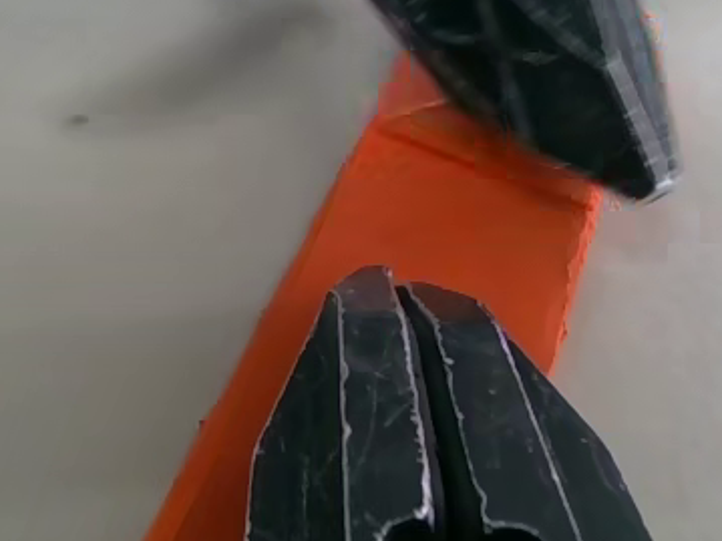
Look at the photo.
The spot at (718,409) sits 4.5 inches from the camera.
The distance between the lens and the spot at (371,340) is 2.9 inches.
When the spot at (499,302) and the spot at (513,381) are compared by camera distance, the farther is the spot at (499,302).
